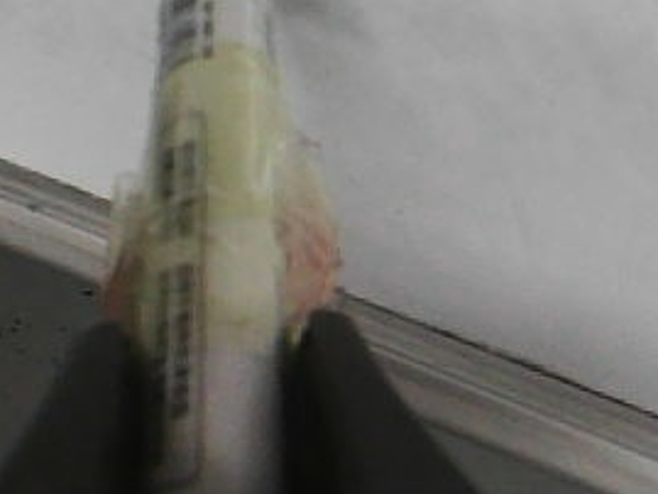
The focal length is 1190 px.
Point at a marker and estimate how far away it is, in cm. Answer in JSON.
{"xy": [206, 292], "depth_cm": 11.6}
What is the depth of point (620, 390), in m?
0.218
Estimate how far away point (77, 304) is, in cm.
111.6
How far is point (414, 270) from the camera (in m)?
0.224
